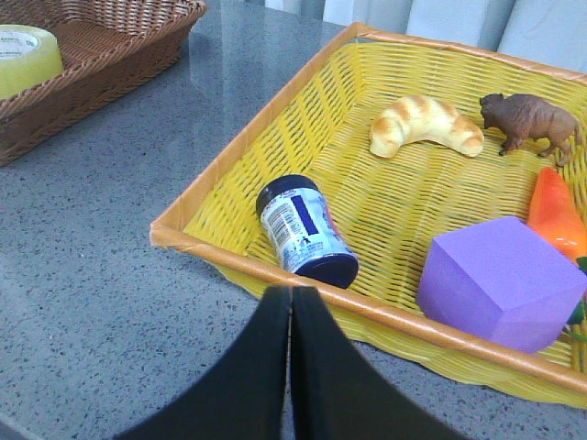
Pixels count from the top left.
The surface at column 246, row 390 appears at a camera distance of 7 cm.
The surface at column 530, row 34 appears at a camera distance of 60 cm.
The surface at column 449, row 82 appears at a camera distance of 50 cm.
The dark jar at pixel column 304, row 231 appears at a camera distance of 27 cm.
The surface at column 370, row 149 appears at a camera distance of 43 cm.
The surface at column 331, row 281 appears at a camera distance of 27 cm.
